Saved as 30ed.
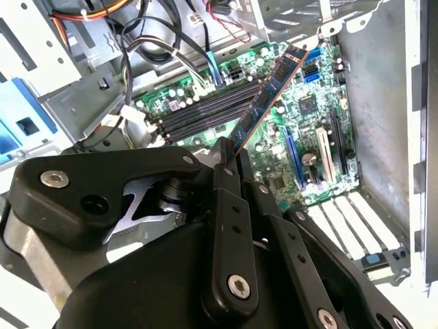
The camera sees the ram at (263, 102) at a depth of fifteen centimetres.
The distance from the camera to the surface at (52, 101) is nineteen centimetres.
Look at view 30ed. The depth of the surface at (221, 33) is thirty centimetres.
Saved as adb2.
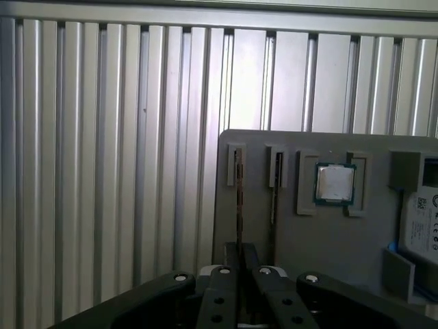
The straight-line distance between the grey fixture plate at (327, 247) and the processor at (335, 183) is six centimetres.
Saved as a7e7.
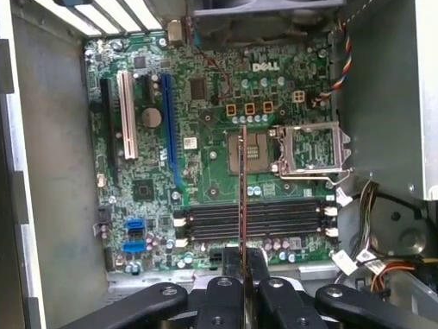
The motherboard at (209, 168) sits thirty-five centimetres from the camera.
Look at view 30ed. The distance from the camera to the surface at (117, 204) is seven centimetres.
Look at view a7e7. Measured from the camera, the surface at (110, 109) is thirty-four centimetres away.
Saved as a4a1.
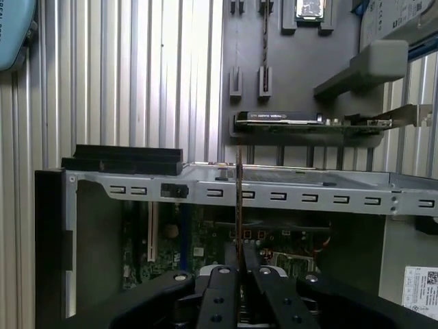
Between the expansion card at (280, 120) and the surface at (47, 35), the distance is thirty-two centimetres.
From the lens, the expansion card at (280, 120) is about twenty-eight centimetres away.
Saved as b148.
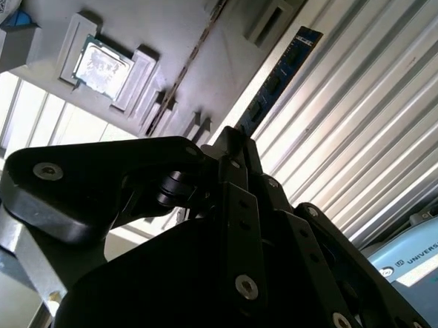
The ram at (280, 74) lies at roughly fourteen centimetres from the camera.
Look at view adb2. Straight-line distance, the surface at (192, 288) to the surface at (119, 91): twenty-two centimetres.
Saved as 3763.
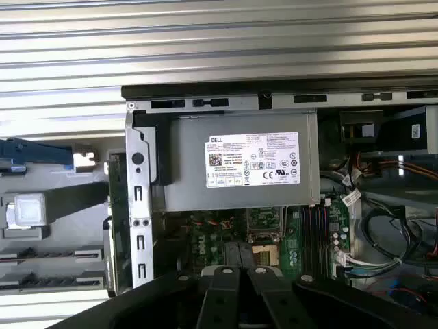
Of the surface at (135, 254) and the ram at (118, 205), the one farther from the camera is the ram at (118, 205).
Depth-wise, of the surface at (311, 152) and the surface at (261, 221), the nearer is the surface at (311, 152).
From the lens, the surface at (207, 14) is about thirty-seven centimetres away.
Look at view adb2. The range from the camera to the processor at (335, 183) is twenty-four centimetres.
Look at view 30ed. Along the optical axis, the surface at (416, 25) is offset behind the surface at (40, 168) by nine centimetres.
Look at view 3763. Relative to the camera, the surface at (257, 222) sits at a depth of thirty-seven centimetres.
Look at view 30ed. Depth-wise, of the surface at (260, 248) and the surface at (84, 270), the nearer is the surface at (84, 270).
